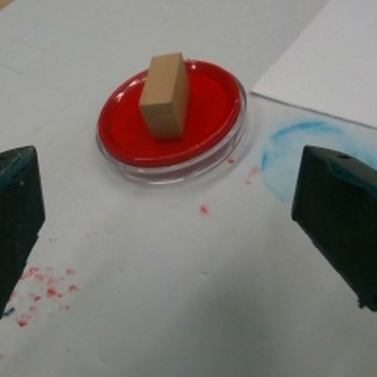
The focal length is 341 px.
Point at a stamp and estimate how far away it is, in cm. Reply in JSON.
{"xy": [165, 94], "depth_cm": 14.7}
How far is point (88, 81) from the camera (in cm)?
24.0
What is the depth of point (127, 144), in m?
0.169
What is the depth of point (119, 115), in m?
0.186
